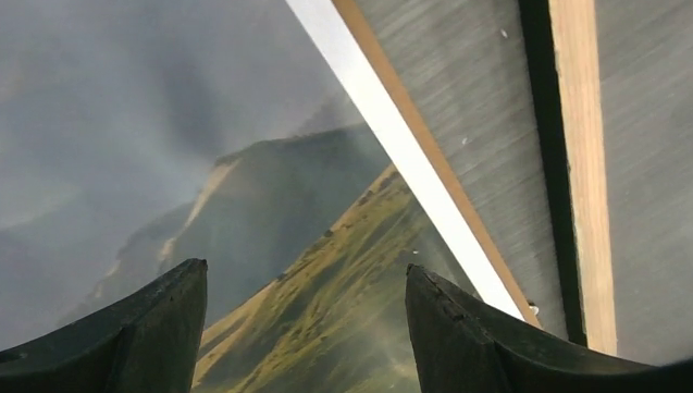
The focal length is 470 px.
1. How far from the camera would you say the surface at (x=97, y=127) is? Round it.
I'd say 16 cm.
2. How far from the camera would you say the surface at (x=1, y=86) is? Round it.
I'd say 15 cm.
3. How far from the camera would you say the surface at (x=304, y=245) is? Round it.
I'd say 20 cm.
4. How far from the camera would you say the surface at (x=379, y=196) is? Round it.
I'd say 20 cm.
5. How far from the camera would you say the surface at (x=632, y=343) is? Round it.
I'd say 28 cm.
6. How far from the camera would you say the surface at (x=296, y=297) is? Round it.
I'd say 22 cm.
